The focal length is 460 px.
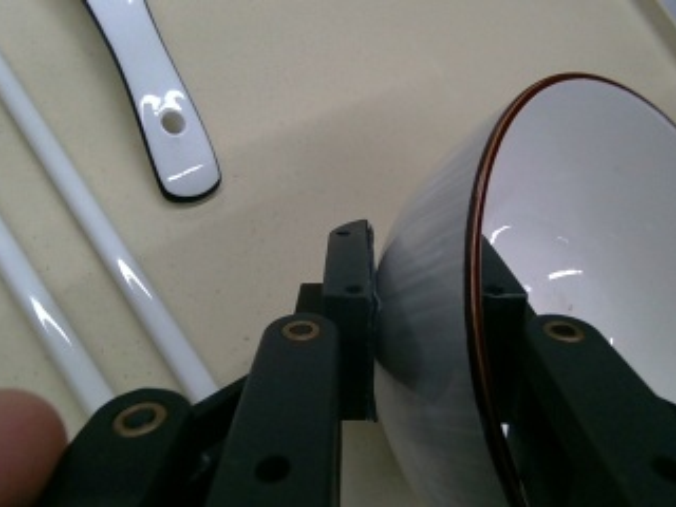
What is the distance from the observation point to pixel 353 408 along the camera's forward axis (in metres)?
0.08

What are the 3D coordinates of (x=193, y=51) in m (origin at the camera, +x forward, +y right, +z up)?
(0.148, -0.046, 0.064)

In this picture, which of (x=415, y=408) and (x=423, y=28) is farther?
(x=423, y=28)

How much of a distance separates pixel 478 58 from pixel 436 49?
0.92 inches

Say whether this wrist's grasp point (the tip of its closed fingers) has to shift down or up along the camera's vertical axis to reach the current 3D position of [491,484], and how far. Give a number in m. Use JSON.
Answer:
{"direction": "down", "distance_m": 0.032}

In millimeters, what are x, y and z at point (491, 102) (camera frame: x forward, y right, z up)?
(198, 67, 66)

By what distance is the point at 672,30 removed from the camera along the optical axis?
0.893 feet

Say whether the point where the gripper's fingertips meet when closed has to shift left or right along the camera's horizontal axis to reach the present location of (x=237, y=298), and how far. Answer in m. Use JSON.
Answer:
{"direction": "left", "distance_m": 0.042}

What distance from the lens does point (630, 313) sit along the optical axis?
0.16m

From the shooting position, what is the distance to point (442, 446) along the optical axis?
73 mm

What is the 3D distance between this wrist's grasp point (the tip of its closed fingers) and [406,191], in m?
0.06

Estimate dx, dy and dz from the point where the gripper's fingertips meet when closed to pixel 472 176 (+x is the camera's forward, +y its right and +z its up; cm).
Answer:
(-3.2, 0.9, 1.5)

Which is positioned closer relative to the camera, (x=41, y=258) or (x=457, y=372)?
(x=457, y=372)

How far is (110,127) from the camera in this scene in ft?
0.43

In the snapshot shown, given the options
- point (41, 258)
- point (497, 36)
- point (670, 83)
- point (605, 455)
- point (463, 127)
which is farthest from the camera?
point (670, 83)

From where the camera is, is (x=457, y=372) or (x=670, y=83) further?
(x=670, y=83)

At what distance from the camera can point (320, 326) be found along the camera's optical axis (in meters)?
0.07

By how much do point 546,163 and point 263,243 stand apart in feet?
0.30

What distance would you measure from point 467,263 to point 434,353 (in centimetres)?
1.6

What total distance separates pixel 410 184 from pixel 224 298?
3.11 inches

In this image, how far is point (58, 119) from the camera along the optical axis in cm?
12.5

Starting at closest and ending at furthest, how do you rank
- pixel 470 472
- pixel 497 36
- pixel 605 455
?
pixel 605 455, pixel 470 472, pixel 497 36

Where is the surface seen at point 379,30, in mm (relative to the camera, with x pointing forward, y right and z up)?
(185, 17, 90)

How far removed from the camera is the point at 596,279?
159 millimetres

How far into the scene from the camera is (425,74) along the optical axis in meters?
0.19

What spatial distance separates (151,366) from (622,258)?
0.15m
